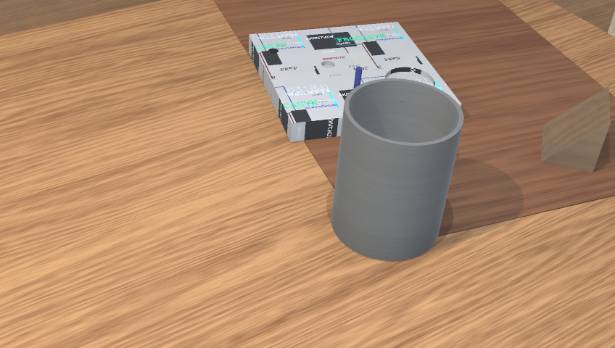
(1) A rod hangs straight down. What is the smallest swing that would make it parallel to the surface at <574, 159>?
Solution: about 0 degrees
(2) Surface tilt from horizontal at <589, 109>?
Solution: about 50 degrees
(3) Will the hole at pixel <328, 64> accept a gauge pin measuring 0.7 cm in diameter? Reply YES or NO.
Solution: YES
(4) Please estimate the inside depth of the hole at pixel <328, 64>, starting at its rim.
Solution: about 0.4 cm
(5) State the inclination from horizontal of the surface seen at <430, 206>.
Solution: about 90 degrees
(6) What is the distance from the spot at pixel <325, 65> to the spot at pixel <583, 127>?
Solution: about 22.7 cm
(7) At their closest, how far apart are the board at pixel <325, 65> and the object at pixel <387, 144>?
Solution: about 4.6 cm
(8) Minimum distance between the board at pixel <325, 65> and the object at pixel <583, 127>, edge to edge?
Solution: about 7.2 cm
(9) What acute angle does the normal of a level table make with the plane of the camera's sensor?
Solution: about 38 degrees
